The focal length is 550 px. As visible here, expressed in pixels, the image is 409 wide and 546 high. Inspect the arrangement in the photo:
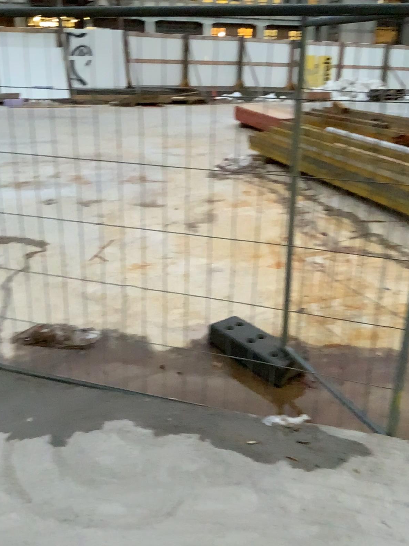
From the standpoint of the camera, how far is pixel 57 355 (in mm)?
3300

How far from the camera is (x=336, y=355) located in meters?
3.48

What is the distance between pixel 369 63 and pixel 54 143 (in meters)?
1.41

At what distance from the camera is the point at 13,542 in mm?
1871

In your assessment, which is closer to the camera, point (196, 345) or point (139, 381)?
point (139, 381)

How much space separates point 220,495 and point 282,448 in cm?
38

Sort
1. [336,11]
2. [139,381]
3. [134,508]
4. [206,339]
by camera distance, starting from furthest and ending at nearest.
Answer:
[206,339]
[139,381]
[336,11]
[134,508]

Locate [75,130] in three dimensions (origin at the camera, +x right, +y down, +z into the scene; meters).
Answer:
(-0.59, -0.65, 2.48)

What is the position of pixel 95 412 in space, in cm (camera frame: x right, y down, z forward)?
(-50, 65, 257)

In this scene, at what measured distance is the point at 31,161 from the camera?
256cm

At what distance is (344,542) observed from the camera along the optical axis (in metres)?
1.85

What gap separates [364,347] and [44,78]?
250cm

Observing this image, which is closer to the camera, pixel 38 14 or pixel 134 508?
pixel 134 508

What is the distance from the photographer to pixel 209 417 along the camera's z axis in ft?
8.29

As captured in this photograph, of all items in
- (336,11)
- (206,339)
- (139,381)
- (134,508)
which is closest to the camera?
(134,508)

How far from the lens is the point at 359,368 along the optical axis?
3.32 m

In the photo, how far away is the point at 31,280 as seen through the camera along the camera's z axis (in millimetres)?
4086

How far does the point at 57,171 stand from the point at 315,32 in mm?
1400

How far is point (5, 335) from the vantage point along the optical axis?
3.62 meters

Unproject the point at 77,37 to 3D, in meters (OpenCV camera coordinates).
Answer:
(-0.54, -1.00, 2.29)

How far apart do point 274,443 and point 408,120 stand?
1401 mm

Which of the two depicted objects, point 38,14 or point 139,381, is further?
point 139,381

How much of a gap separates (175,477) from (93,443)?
42cm
